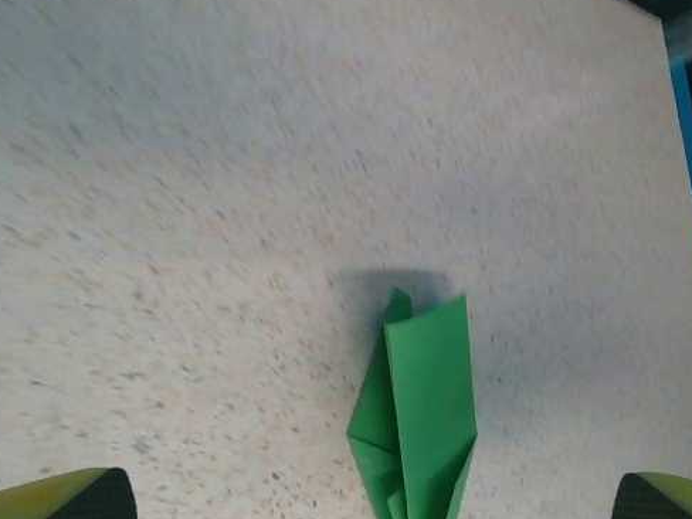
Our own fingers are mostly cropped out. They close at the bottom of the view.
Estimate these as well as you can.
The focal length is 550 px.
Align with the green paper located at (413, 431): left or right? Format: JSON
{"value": "right"}
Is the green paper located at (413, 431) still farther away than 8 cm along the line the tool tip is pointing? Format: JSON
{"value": true}
